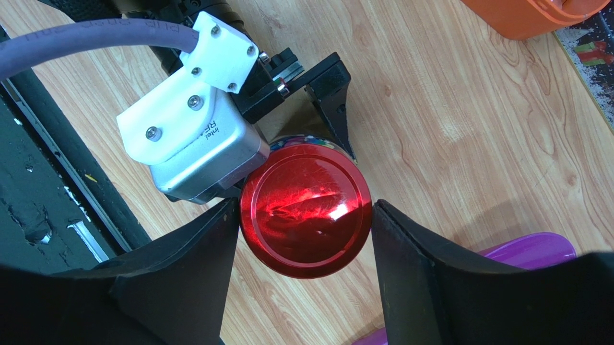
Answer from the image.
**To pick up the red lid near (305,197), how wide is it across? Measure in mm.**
58 mm

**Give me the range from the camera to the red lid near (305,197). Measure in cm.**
13.4 cm

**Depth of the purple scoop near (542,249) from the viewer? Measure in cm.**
23.4 cm

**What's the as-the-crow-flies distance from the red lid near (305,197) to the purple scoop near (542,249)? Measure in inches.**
8.4 in

